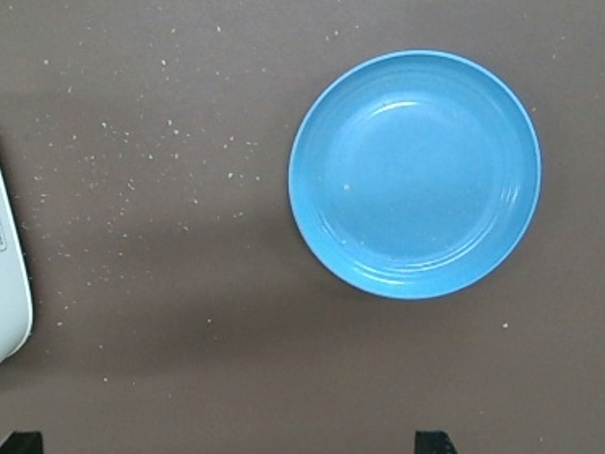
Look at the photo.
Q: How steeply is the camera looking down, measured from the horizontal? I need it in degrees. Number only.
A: 77
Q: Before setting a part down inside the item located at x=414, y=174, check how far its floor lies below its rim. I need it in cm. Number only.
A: 1.7
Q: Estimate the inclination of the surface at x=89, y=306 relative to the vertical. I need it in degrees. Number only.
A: 90
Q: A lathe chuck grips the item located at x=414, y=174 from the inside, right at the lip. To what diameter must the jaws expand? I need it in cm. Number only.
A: 18.6
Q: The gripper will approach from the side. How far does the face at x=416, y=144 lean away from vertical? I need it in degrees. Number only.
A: 88
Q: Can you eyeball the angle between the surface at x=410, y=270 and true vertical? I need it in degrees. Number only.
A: 67
